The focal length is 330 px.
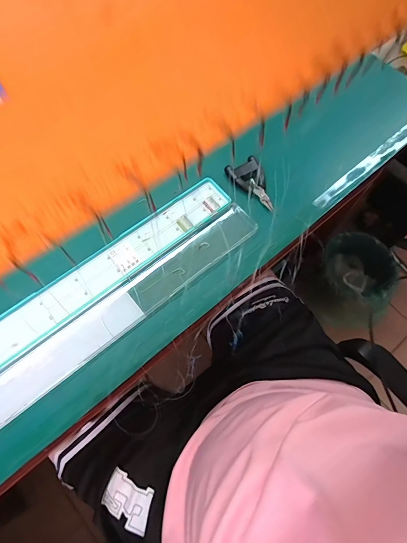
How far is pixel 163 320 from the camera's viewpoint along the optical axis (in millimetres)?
414

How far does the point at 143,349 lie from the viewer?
15.90 inches

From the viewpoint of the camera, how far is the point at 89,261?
44.5cm

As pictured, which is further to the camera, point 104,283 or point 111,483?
point 111,483

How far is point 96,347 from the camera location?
41.1 cm

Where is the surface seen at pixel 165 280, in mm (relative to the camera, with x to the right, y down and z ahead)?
(-50, 11, 440)

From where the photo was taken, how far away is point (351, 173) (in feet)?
2.332

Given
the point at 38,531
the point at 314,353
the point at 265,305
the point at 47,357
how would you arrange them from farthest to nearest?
the point at 38,531, the point at 265,305, the point at 314,353, the point at 47,357

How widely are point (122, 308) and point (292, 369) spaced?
296 millimetres

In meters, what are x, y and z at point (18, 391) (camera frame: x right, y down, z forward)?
(-0.210, 0.136, 0.377)

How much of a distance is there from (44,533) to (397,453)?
1138 mm

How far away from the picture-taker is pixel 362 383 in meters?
0.552

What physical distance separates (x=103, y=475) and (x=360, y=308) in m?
0.797

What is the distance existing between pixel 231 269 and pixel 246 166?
0.170m

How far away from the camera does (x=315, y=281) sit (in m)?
1.007

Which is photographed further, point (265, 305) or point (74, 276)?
point (265, 305)

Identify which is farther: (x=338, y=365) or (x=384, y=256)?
(x=384, y=256)

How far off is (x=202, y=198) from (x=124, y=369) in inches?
10.23

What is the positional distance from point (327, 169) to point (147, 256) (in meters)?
0.534

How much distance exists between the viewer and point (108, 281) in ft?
1.431

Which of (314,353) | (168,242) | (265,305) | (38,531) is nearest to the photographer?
(168,242)

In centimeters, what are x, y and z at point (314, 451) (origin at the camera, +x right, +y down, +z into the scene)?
(9.6, 15.5, 28.6)

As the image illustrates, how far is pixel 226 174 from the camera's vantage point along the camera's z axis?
509 millimetres
